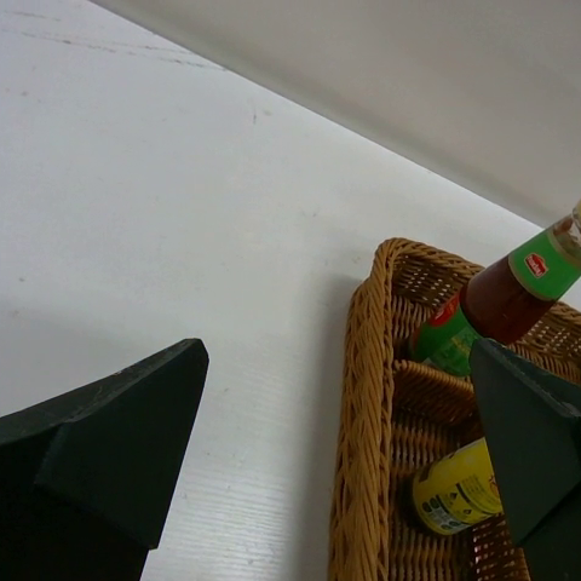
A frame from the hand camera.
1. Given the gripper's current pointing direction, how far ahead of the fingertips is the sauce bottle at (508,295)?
About 10.6 cm.
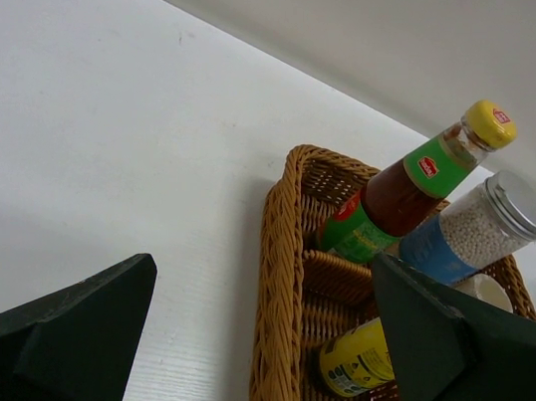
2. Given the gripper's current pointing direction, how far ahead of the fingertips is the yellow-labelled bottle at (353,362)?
About 0.9 cm.
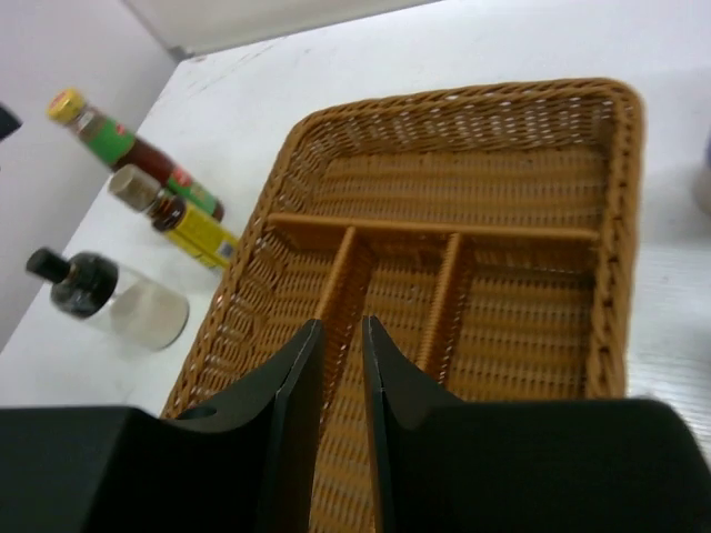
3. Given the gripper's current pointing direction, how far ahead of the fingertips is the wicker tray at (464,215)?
About 18.4 cm.
